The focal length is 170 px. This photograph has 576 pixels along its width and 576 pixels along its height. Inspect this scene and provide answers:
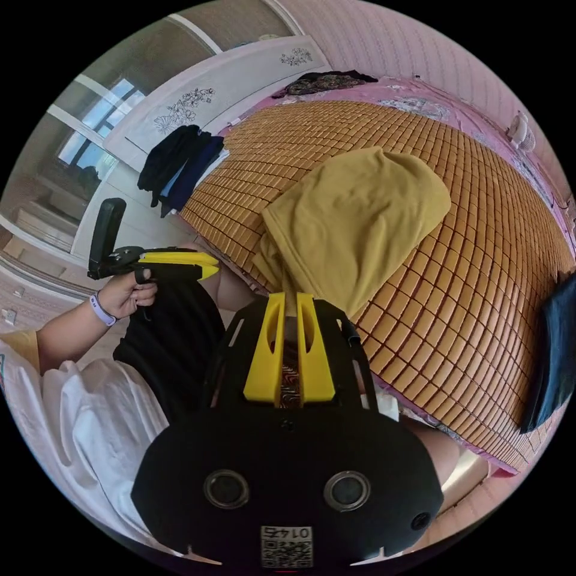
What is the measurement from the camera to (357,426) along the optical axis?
43 millimetres

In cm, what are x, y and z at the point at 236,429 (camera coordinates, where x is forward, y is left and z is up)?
(4.3, 1.7, -4.4)

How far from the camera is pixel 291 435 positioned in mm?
42

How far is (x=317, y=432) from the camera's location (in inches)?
1.68

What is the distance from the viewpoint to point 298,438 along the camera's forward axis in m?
0.041

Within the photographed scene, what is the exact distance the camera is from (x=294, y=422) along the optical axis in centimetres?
4.6

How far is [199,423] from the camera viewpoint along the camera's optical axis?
0.141ft

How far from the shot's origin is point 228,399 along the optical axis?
5.6cm

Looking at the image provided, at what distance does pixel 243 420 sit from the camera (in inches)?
1.82

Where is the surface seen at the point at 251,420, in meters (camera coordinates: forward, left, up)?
(0.046, 0.012, -0.041)

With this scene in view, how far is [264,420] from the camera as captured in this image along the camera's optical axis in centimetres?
4.6
